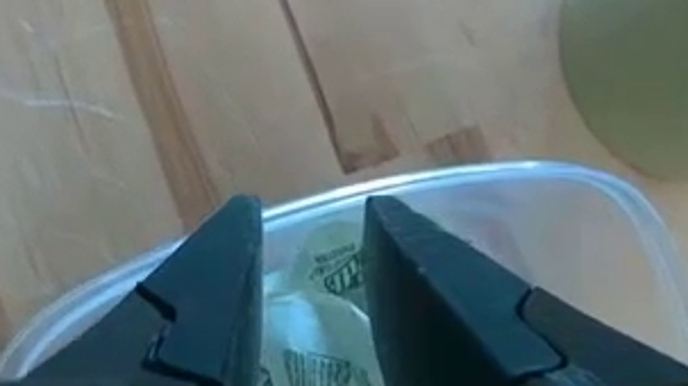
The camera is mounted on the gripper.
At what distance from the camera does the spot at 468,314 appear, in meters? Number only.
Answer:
0.08
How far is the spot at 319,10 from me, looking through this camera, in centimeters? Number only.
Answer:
19
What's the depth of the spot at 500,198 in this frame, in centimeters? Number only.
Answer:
21
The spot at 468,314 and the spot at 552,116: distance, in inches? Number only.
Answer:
6
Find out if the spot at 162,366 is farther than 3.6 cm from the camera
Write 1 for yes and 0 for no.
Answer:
1
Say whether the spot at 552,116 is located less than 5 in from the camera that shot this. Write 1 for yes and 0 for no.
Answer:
0
